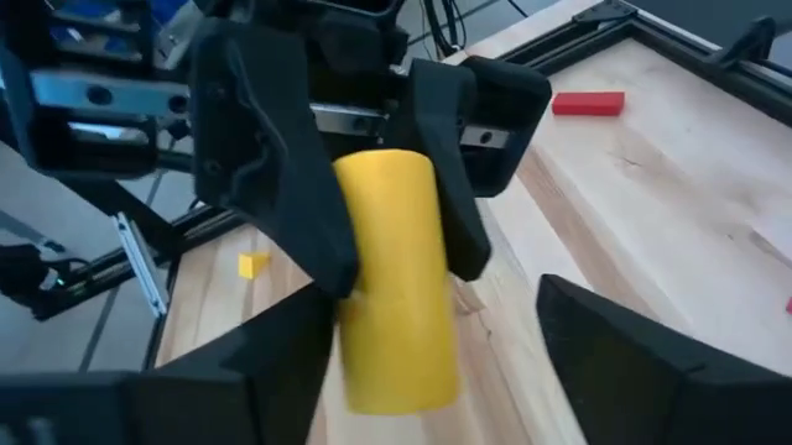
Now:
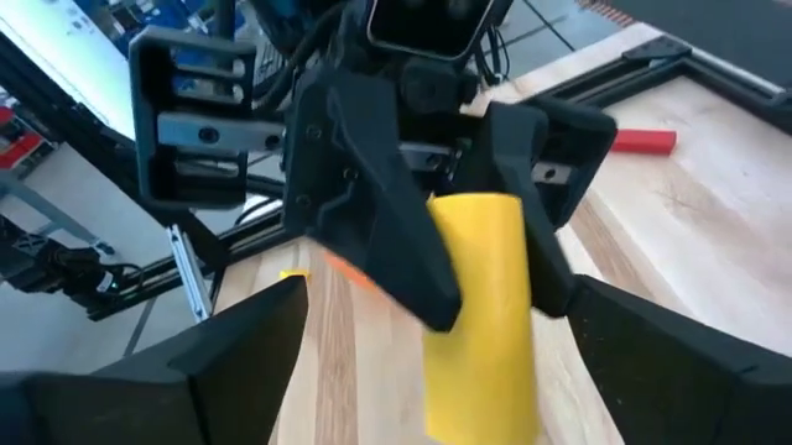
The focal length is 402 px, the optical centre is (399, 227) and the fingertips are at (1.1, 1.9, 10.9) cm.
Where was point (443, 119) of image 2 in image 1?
[370, 79]
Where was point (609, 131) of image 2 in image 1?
[542, 90]
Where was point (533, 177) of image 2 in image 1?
[464, 139]
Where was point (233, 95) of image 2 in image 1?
[128, 51]
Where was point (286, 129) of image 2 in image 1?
[189, 88]
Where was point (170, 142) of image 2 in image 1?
[52, 103]
